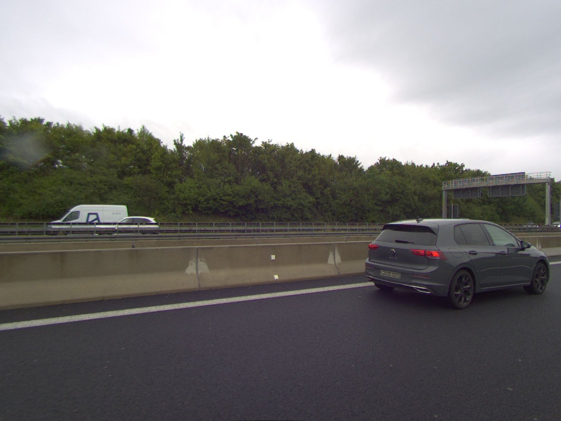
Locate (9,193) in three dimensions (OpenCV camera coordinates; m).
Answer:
(-27.93, -1.64, 34.73)

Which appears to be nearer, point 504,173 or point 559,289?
point 559,289

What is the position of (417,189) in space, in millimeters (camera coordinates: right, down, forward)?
(26596, -3839, 68060)

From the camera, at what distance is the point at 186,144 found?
49819 mm

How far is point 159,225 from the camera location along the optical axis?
25856mm

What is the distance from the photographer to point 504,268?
656cm

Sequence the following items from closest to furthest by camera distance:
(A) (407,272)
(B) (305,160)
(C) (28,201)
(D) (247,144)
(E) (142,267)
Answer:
(A) (407,272) → (E) (142,267) → (C) (28,201) → (D) (247,144) → (B) (305,160)

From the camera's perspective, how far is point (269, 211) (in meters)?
49.8

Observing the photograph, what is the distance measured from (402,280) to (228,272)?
3.44m

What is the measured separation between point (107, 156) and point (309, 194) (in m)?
29.1

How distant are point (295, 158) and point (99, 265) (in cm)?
4949

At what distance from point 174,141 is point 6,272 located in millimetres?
46536

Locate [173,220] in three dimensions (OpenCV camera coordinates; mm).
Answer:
(-7659, 681, 24446)

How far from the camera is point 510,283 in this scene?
6.71m

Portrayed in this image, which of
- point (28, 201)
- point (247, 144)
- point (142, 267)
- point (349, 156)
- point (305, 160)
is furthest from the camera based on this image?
point (349, 156)

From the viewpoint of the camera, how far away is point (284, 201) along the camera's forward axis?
167 feet

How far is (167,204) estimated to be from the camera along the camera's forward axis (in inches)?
1703

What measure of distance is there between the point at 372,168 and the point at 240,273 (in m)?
57.2

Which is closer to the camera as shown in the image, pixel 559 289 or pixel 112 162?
pixel 559 289

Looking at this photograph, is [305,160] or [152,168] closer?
[152,168]

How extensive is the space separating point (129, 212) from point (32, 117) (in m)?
28.3

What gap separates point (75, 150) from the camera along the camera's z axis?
141ft

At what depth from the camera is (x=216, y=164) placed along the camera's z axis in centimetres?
4635
